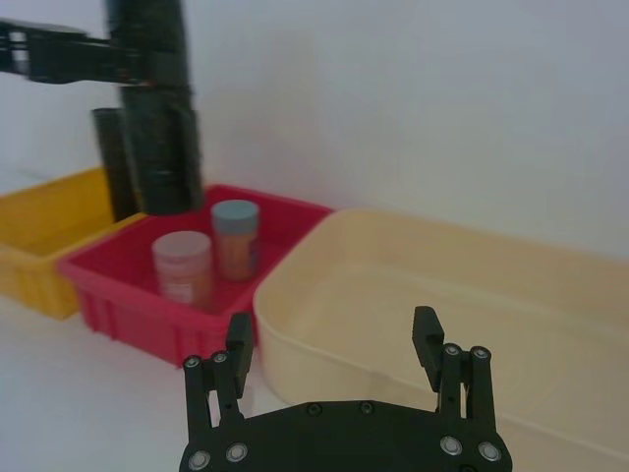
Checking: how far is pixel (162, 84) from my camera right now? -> 22.4 cm.
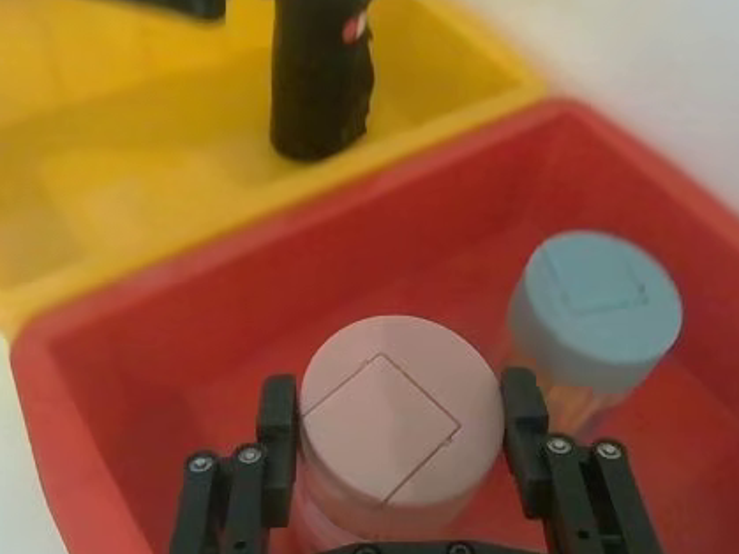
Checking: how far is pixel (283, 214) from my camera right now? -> 23.7 cm.
